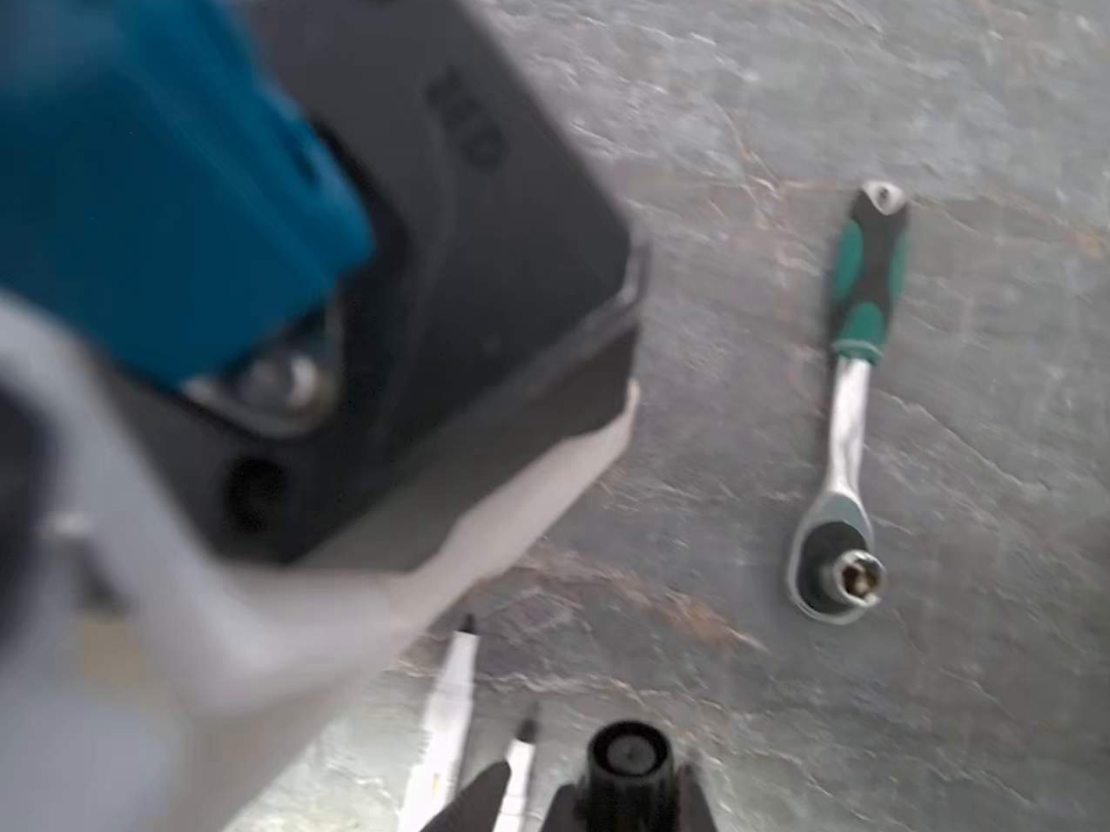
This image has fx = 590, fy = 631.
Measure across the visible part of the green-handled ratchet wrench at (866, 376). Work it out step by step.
Actual size: about 15.7 cm
Edge pixels: (828, 622), (896, 187)
Size in the image = sqrt((896 - 828)^2 + (622 - 187)^2) = 440 px
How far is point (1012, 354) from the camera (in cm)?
22.2
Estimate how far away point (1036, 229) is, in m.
0.234
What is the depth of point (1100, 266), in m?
0.230
